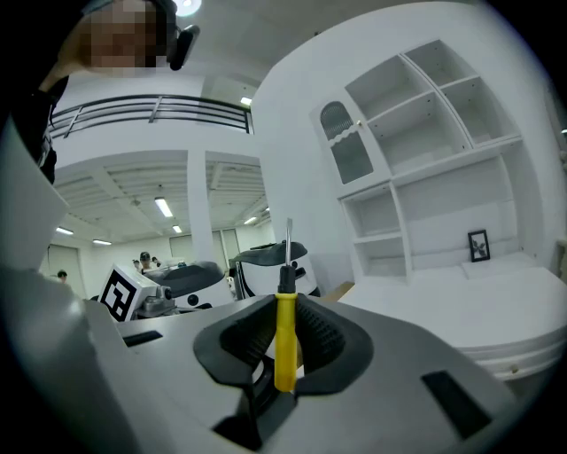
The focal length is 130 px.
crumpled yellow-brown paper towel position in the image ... not visible
nearer item, the spot at pixel (257,145) vs the spot at pixel (208,156) ... the spot at pixel (208,156)
